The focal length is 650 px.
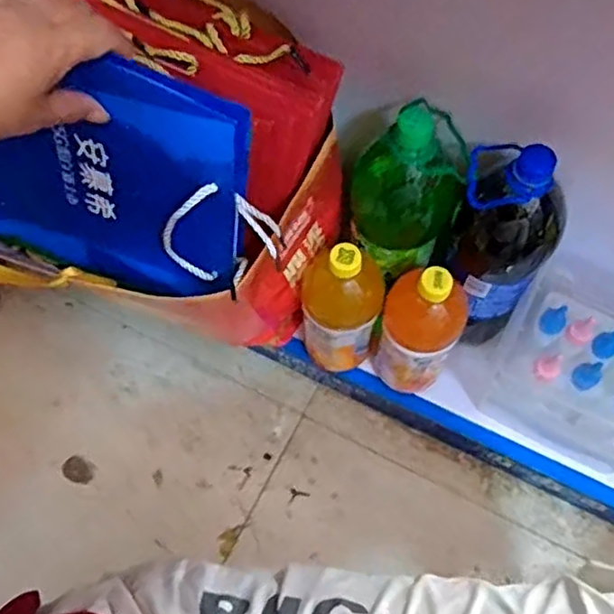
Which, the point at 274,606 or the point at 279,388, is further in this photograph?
the point at 279,388

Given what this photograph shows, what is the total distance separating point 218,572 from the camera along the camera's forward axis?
0.426 meters

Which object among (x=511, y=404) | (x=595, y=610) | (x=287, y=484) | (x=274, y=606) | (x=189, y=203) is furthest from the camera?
(x=287, y=484)

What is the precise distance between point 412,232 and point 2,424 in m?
0.594

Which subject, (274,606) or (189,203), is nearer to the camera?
(274,606)

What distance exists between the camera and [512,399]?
733 millimetres

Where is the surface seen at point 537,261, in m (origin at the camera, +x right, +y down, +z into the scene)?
(0.217, -0.043, 0.598)

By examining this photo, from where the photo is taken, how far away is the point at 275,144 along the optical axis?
490 mm

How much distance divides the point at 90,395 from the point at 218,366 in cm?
17.1

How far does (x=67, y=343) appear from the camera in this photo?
895 millimetres

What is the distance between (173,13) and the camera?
528mm

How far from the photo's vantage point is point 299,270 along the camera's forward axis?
0.638m

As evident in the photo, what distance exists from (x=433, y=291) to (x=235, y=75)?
25.3cm

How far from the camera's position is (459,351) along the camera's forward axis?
0.779 meters

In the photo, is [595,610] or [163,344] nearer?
[595,610]

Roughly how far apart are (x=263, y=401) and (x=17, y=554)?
0.336 meters

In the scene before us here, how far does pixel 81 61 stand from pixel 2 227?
0.824 ft

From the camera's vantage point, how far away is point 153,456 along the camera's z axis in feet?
2.728

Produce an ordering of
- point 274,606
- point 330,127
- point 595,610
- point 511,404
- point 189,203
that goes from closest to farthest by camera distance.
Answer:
point 595,610, point 274,606, point 189,203, point 330,127, point 511,404

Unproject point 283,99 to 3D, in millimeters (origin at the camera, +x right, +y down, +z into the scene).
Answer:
(-17, -155, 483)

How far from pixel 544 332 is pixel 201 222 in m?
0.409

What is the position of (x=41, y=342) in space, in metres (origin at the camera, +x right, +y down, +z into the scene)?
(-0.360, 0.048, 0.895)

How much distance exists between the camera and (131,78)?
411 millimetres
